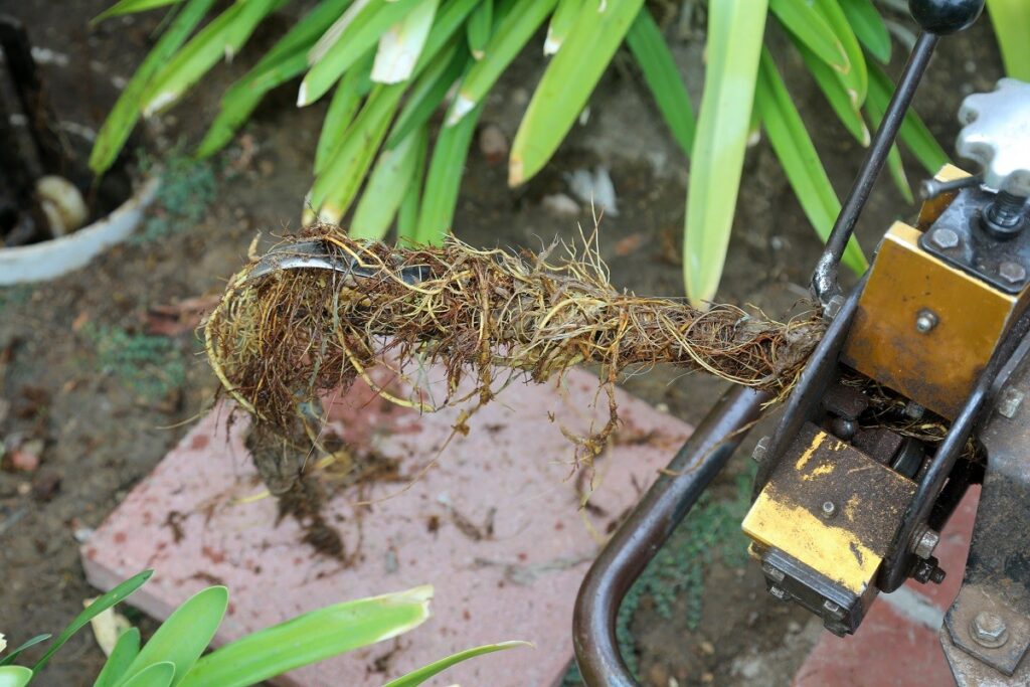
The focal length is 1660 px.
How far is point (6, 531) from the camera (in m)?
1.194
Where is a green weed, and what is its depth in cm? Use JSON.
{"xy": [139, 360], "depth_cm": 132.0}
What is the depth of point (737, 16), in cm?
107.7
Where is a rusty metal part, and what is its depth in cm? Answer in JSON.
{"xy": [809, 388], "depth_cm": 71.8}
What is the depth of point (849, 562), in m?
0.729
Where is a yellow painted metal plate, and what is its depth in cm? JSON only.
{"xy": [935, 349], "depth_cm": 70.7}
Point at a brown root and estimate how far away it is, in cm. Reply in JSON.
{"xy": [474, 329], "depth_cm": 83.3}
